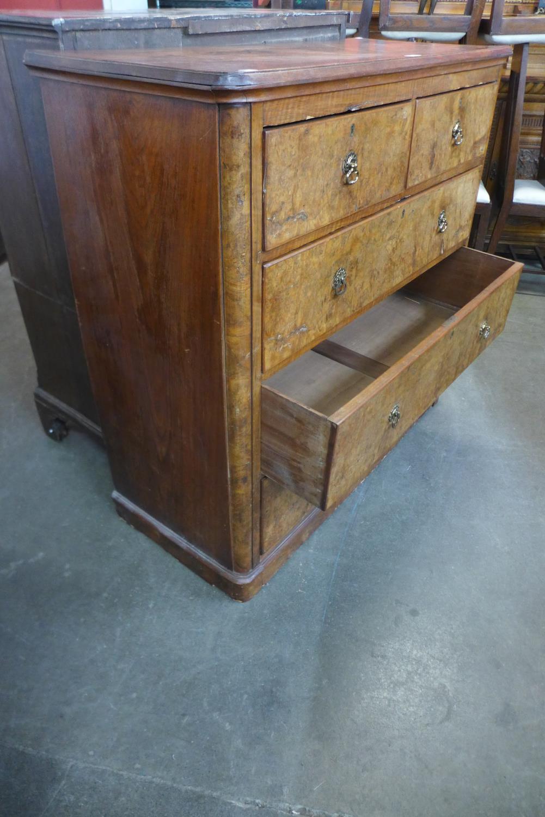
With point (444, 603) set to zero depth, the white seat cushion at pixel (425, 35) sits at one hundred thirty-six centimetres.
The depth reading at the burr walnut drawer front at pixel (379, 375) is one hundred ninety centimetres.
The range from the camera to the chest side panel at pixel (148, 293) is one hundred sixty-three centimetres.
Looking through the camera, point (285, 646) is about one hundred eighty-four centimetres away.
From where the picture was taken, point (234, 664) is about one hundred eighty centimetres away.
